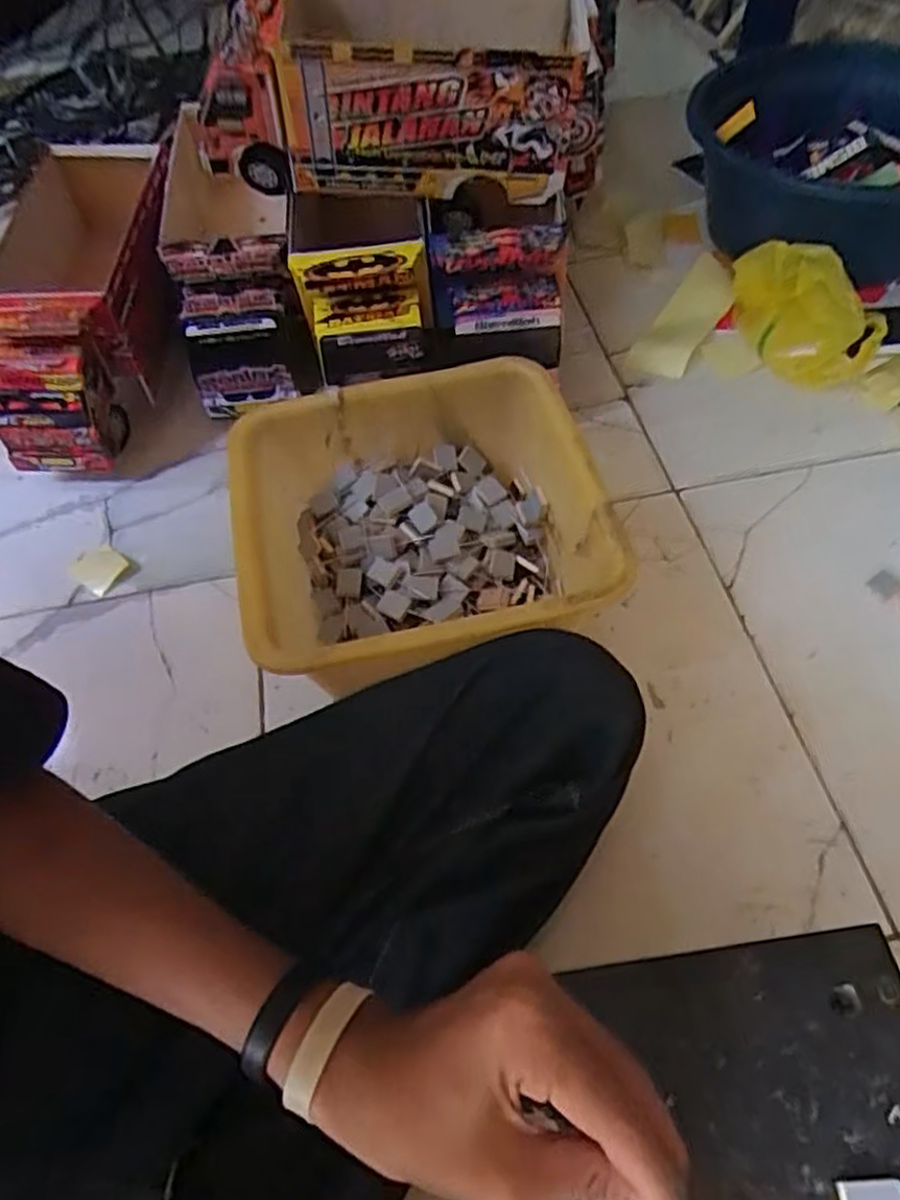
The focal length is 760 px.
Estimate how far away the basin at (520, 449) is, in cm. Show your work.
Endpoints: (235, 584), (596, 469)
Real size: about 30.8 cm
Size in pixels = sqrt((596 - 235)^2 + (584 - 469)^2) = 379 px
Distance from the camera = focal length * real size / size in pixels = 760 * 30.8 / 379 = 61.8 cm
